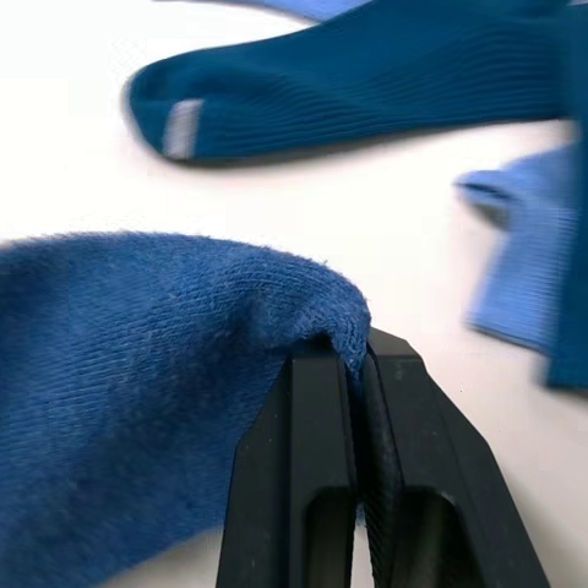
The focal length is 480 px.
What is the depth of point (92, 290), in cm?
8.4
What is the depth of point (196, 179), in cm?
17.7
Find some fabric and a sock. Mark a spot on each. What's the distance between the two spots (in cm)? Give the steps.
Fabric: pixel (96, 370), depth: about 8.0 cm
Sock: pixel (397, 66), depth: about 19.1 cm
Offset across the image: about 12.8 cm
Depth offset = 19.1 - 8.0 = 11.1 cm
Straight-line distance = sqrt(offset across the image^2 + depth offset^2) = sqrt(12.8^2 + 11.1^2) = 16.9 cm
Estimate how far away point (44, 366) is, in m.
0.082
